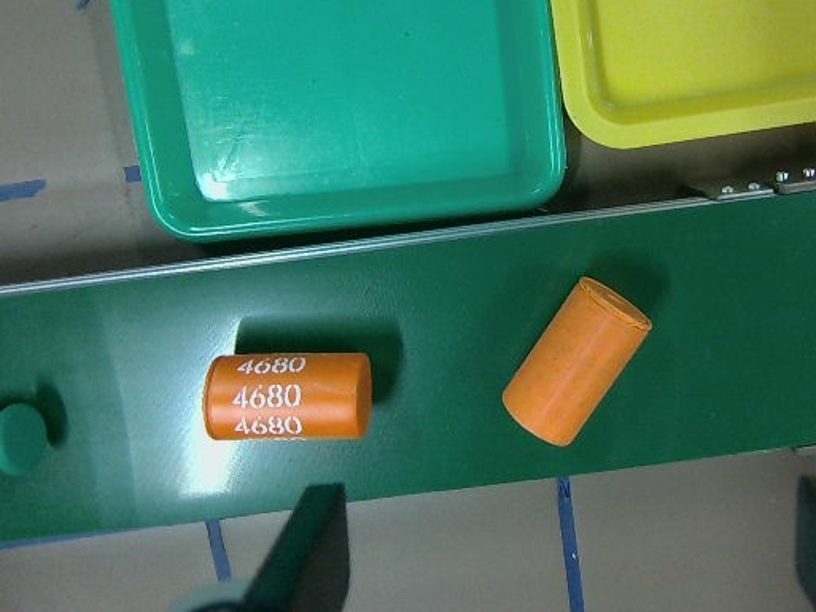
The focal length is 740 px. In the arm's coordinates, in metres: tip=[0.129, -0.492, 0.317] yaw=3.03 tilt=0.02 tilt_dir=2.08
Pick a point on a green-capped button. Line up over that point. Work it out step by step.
Green-capped button: pixel (23, 428)
Where the gripper would land: (530, 277)
Gap right in the picture ≈ -0.284 m
Gap up in the picture ≈ -0.077 m
Picture right, in the arm's axes = (cos(yaw), sin(yaw)) = (cos(3.03), sin(3.03)) = (-0.994, 0.111)
Picture up, in the arm's axes = (-sin(yaw), cos(yaw)) = (-0.111, -0.994)
Move = gap right × picture right + gap up × picture up = -0.284 × (-0.994, 0.111) + (-0.077) × (-0.111, -0.994) = (0.291, 0.045) m
Goal = tip + move = (0.129, -0.492) + (0.291, 0.045) = (0.420, -0.447) m
Length of the move = √(0.291² + 0.045²) = 0.294 m
Lined up before moving (within 0.02 m)? 0.294 ≥ 0.02, so no
